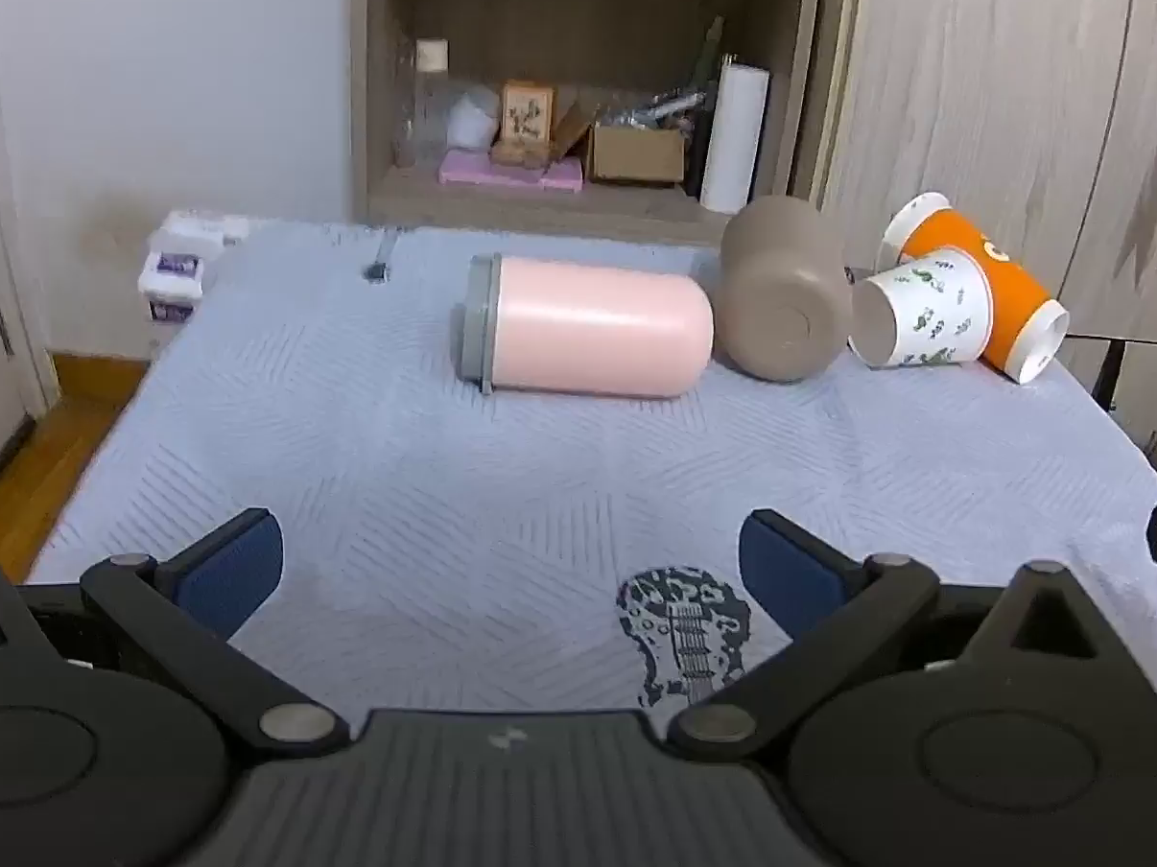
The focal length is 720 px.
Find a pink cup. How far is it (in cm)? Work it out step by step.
Position in the image: (539, 325)
Edges: (463, 321), (711, 346)
Apparent size = sqrt((711 - 463)^2 + (346 - 321)^2) = 249 px
Real size: about 11.8 cm
Distance = focal length * real size / apparent size = 720 * 11.8 / 249 = 34.1 cm
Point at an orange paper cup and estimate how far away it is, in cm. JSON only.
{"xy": [1029, 330], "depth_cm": 36.3}
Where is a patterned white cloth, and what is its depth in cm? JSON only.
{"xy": [464, 537], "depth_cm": 26.4}
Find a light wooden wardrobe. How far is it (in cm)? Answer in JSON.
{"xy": [1013, 74], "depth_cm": 59.4}
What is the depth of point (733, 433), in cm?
33.1
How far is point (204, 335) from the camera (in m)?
0.377
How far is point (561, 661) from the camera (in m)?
0.217
